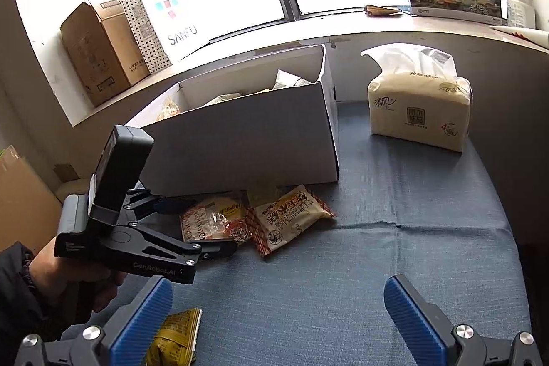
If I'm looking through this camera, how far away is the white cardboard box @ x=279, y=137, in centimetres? 26.0cm.
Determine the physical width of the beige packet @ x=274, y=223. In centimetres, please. 4.3cm.
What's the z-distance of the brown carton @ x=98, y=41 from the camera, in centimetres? 57.2cm.
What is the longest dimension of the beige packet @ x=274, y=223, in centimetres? 7.7cm.
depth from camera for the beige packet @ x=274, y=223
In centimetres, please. 24.7cm.
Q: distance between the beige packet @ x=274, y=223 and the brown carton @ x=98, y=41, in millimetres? 883mm.
